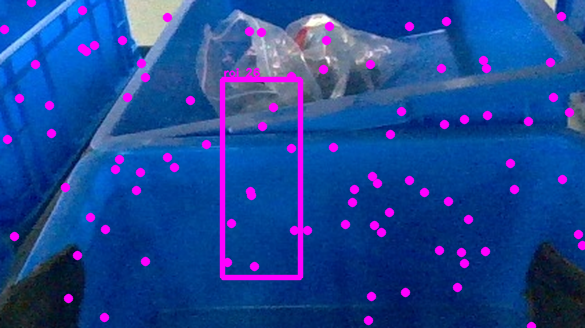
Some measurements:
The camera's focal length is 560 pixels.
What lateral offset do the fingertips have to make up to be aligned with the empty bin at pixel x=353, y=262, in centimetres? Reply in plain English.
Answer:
It's 6.5 cm right.
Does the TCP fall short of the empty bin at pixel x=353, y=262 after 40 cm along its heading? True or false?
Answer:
false
